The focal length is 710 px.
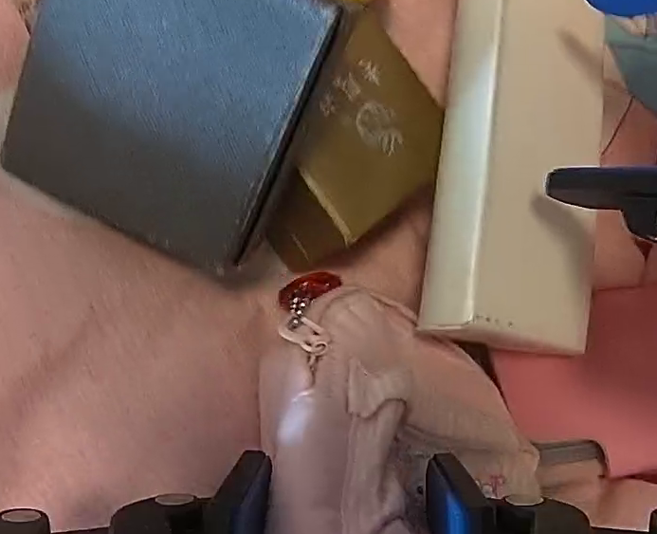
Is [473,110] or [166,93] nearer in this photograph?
[166,93]

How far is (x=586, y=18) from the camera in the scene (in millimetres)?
217

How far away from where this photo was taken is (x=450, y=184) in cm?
19.3

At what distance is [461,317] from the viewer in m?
0.180

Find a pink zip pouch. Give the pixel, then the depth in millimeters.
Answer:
[384, 393], 147 millimeters

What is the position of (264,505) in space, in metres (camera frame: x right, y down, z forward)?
(-0.013, 0.046, 0.132)

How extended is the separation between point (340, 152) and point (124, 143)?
6.2 cm

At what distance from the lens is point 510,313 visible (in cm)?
18.7

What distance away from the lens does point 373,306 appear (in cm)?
17.2

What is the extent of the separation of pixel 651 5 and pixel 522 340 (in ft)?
0.328

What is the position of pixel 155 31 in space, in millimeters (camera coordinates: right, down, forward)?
(-40, -54, 153)

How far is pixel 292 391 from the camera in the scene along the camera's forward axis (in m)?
0.148

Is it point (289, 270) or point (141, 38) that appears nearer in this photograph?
point (141, 38)

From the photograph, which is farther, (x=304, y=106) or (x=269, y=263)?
(x=269, y=263)

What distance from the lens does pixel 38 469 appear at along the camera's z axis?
0.452ft

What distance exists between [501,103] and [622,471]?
117 mm

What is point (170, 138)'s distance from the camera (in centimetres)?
16.1

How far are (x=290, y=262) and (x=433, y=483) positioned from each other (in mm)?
90
